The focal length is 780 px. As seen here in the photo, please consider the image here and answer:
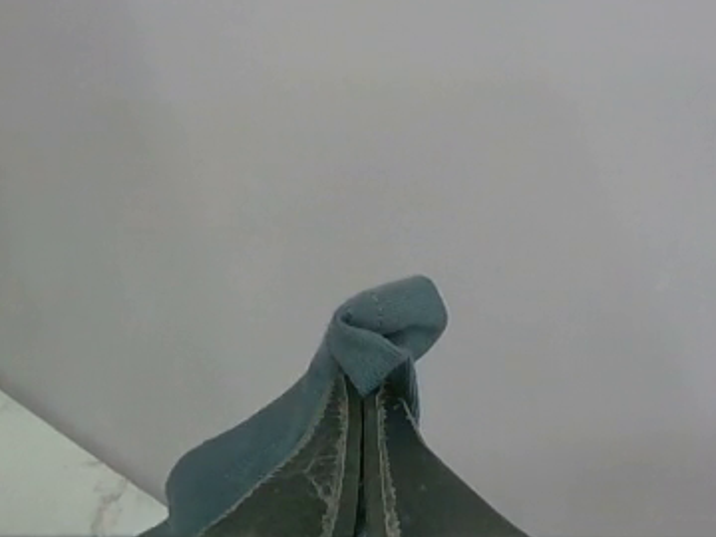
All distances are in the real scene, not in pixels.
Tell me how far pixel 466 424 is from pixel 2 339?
16.96 inches

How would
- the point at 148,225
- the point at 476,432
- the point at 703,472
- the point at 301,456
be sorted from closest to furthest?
the point at 301,456 < the point at 703,472 < the point at 476,432 < the point at 148,225

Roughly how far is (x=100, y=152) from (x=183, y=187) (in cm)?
7.1

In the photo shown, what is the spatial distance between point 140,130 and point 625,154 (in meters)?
0.317

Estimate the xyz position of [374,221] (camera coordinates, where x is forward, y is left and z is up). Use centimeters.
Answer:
(49.3, -1.1, 2.9)

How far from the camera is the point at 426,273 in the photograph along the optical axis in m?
0.494

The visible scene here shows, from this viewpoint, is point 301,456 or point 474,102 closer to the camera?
point 301,456

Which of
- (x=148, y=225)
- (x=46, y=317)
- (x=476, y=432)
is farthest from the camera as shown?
(x=46, y=317)

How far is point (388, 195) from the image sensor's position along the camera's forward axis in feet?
1.577

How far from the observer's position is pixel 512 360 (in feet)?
1.631

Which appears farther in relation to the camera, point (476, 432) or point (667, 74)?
point (476, 432)

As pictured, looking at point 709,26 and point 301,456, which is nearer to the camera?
point 301,456

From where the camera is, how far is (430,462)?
102 mm

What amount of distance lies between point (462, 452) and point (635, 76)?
11.12 inches

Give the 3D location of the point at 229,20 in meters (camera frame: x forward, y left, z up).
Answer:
(0.471, 0.077, 0.148)

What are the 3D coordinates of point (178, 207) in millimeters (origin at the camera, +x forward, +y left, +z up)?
(552, 127, 42)

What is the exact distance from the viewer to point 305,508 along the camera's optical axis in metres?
0.087

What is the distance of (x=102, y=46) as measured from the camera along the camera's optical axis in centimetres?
51.7

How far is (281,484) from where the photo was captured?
0.094 meters

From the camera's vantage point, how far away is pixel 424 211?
47.6cm

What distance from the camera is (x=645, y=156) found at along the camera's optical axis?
41.0cm

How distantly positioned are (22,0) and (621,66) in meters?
0.389

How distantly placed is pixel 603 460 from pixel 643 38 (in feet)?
0.880
